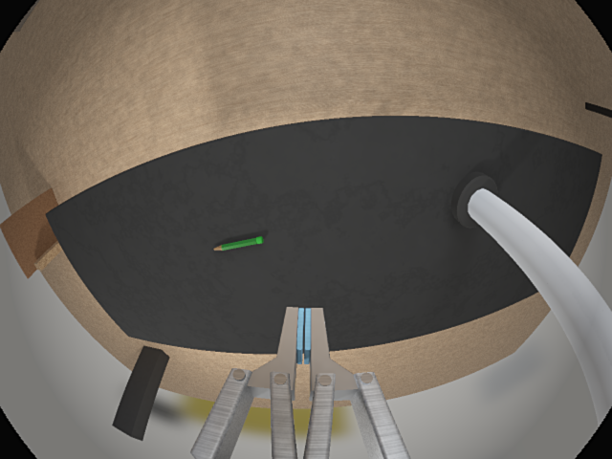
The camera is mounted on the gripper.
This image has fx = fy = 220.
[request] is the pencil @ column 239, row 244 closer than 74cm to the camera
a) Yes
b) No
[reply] a
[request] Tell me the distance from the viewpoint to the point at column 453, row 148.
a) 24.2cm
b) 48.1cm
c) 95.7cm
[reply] a
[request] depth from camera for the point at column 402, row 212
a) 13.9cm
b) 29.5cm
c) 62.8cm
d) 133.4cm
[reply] b
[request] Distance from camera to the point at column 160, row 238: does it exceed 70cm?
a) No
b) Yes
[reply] a
